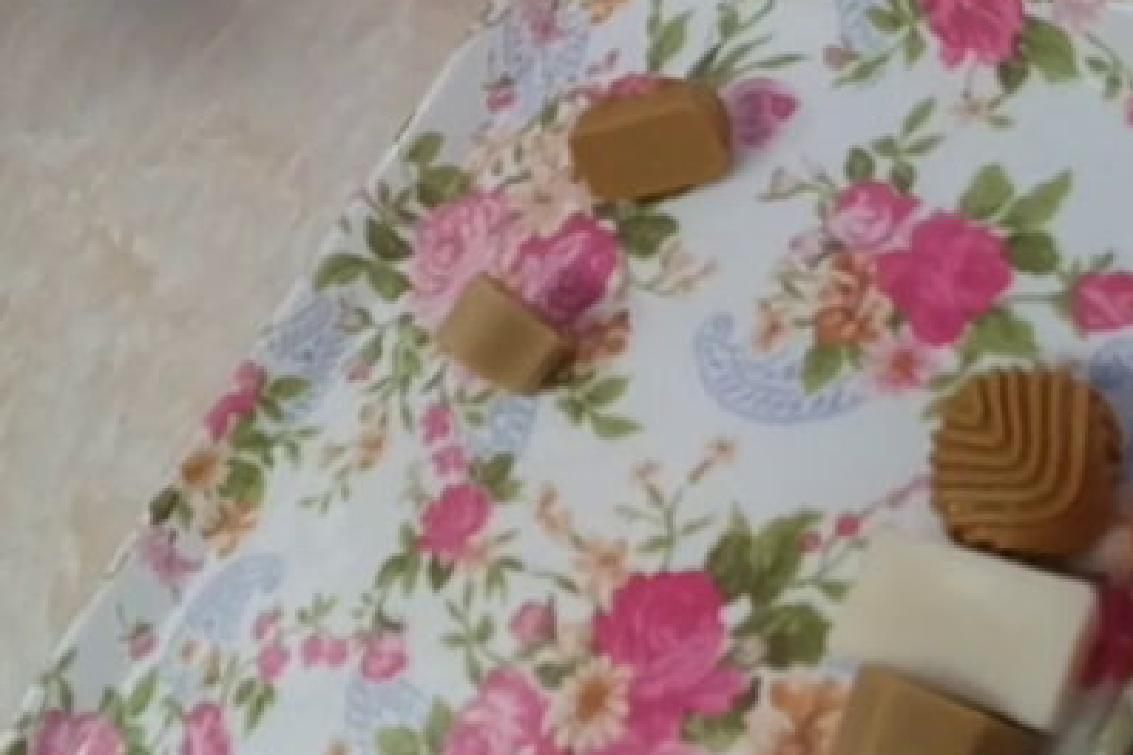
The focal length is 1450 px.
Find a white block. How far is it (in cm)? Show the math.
Pixel: (995, 631)
Opposite edges: (941, 691), (990, 558)
Apparent span = sqrt((990 - 941)^2 + (691 - 558)^2) = 142 px
Physical span ≈ 2.0 cm
Depth = focal length * physical span / apparent span = 1450 * 2.0 / 142 = 20.4 cm
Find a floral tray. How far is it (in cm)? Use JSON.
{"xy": [427, 617], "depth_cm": 27.2}
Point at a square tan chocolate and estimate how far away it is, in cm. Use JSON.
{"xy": [927, 750], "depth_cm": 18.4}
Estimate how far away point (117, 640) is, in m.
0.314
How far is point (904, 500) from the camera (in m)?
0.230
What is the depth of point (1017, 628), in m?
0.192
